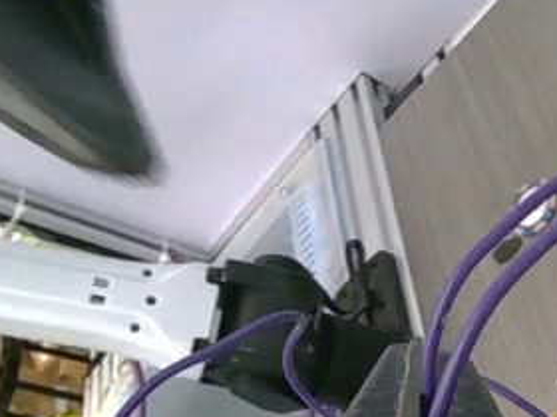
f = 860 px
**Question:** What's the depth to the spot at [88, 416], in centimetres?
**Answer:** About 112.7 cm from the camera.

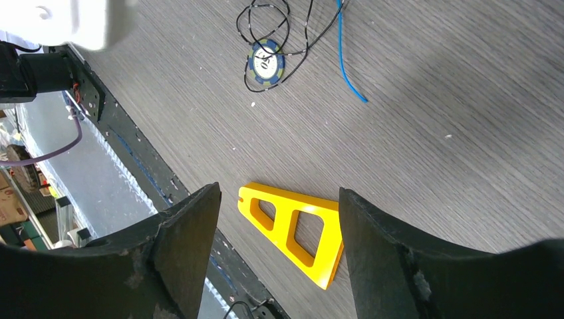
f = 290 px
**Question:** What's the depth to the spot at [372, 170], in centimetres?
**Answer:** About 23.3 cm from the camera.

